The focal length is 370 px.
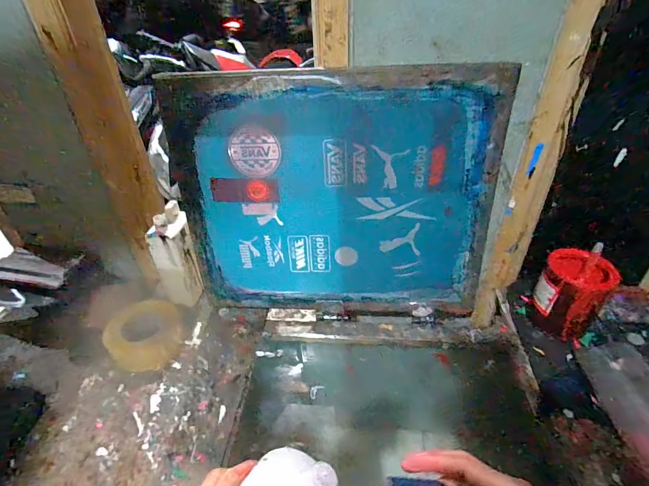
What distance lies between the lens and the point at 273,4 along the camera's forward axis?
1415mm

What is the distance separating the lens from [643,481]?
0.504m

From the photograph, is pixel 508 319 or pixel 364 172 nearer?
pixel 364 172

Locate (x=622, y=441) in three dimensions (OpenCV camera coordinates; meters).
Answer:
(0.436, 0.291, 0.539)

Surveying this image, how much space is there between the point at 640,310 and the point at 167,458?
0.878 m

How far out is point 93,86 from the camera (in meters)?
0.677

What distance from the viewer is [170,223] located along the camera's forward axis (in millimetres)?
717

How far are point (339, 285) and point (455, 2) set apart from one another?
49.7 centimetres

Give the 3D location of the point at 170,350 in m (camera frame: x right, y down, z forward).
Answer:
(-0.297, 0.209, 0.715)

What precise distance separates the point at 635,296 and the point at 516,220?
28.9 centimetres

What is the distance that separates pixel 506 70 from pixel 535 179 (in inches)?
9.12

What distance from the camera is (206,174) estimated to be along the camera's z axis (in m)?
0.635

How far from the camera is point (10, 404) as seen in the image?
63.5cm

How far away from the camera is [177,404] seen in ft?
2.069

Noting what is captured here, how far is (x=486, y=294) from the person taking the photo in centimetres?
78.7

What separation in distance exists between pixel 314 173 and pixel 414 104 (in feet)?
0.625

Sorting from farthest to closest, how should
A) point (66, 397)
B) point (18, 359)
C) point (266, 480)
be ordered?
point (18, 359), point (66, 397), point (266, 480)

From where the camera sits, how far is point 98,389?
66.2cm

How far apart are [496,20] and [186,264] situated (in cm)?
67.7

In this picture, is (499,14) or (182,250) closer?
(499,14)

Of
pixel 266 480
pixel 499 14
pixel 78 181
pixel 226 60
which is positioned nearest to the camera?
pixel 266 480

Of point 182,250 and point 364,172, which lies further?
point 182,250

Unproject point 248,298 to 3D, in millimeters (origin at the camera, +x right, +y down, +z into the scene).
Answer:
(-157, 116, 768)
